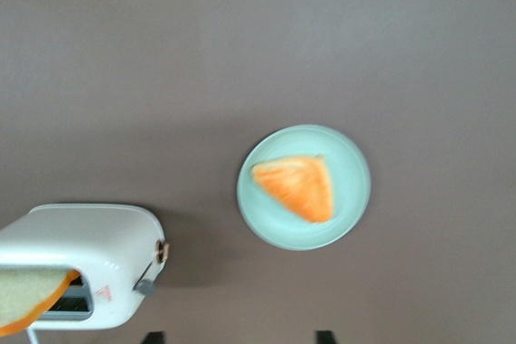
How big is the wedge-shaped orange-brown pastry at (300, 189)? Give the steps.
Real size ≈ 10.3 cm
Edge pixels: (264, 189), (331, 189)
Size in pixels = 331 - 264 = 67 px
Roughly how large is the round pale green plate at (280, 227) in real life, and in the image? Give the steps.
Real size ≈ 20.6 cm
Edge pixels: (244, 217), (363, 157)
Size in pixels = √((363 - 244)² + (217 - 157)²) = 133 px
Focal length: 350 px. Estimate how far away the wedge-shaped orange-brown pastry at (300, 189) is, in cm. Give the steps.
Distance from the camera = focal length × real size / size in pixels = 350 × 10.3 / 67 = 53.8 cm
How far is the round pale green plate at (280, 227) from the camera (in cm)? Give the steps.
Distance from the camera = focal length × real size / size in pixels = 350 × 20.6 / 133 = 54.2 cm
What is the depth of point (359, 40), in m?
0.48
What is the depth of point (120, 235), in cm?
47.9
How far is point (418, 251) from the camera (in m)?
0.60
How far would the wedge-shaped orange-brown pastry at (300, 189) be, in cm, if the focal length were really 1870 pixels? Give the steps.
Distance from the camera = focal length × real size / size in pixels = 1870 × 10.3 / 67 = 287.5 cm
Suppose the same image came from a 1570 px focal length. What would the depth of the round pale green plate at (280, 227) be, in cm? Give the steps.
Distance from the camera = focal length × real size / size in pixels = 1570 × 20.6 / 133 = 243.2 cm
